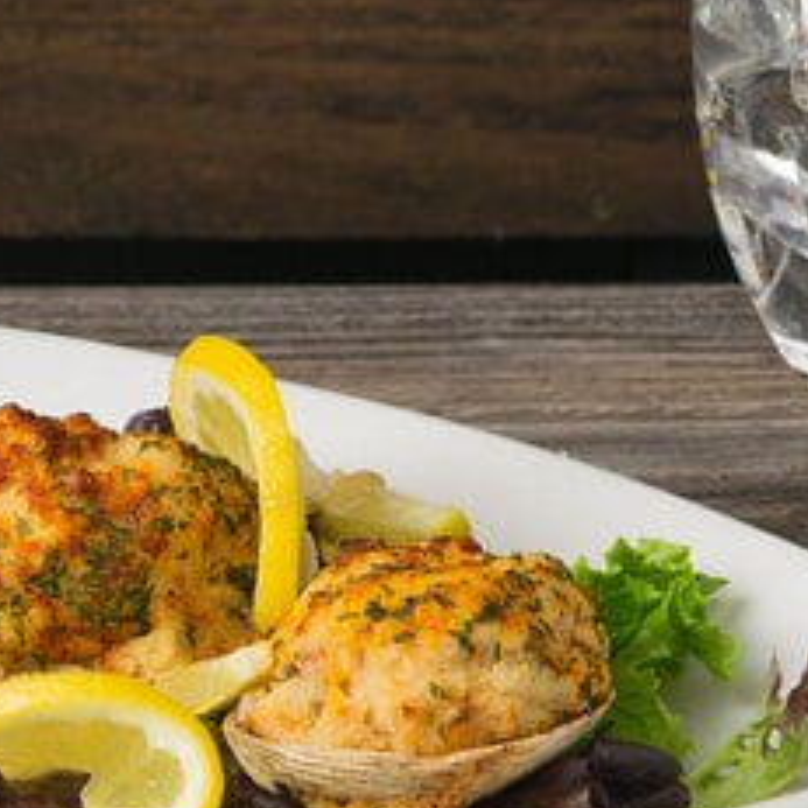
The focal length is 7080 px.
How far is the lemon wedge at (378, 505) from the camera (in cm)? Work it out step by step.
Endpoints: (308, 520), (469, 521)
Physical size ≈ 2.6 cm
Size in the image = √((469 - 308)² + (521 - 520)²) = 161 px
Depth = focal length · physical size / size in the image = 7080 · 2.6 / 161 = 114.3 cm
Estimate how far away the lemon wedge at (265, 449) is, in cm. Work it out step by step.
Endpoints: (192, 339), (297, 599)
Physical size ≈ 4.5 cm
Size in the image = √((297 - 192)² + (599 - 339)²) = 280 px
Depth = focal length · physical size / size in the image = 7080 · 4.5 / 280 = 113.8 cm
